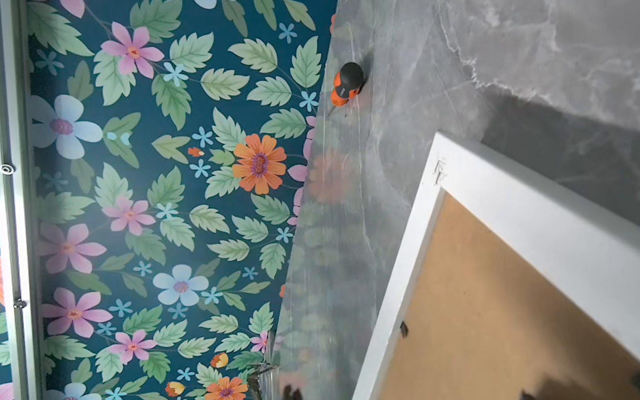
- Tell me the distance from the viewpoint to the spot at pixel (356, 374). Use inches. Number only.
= 10.6
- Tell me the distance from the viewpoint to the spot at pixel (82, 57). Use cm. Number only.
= 59.4
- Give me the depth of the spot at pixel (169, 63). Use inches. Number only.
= 23.9
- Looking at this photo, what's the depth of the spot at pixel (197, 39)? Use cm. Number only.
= 60.0
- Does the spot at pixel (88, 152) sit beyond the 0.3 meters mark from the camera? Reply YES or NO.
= YES
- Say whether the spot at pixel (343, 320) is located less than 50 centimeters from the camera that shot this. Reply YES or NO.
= YES
